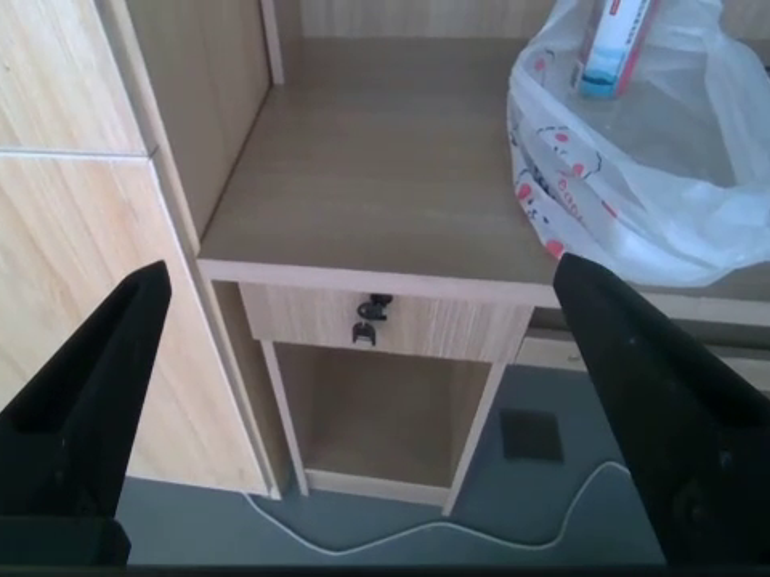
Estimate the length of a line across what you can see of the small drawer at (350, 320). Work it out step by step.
True size ≈ 25.5 cm
Opposite edges: (247, 312), (522, 335)
Apparent size = √((522 − 247)² + (335 − 312)²) = 276 px
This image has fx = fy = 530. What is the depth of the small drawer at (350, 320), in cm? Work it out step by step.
Distance from the camera = focal length × true size ÷ apparent size = 530 × 25.5 ÷ 276 = 49.0 cm
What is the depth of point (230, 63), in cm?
49.0
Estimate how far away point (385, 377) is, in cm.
94.5
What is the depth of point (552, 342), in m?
0.473
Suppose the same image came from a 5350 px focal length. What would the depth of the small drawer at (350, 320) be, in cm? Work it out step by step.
Distance from the camera = focal length × true size ÷ apparent size = 5350 × 25.5 ÷ 276 = 494.3 cm
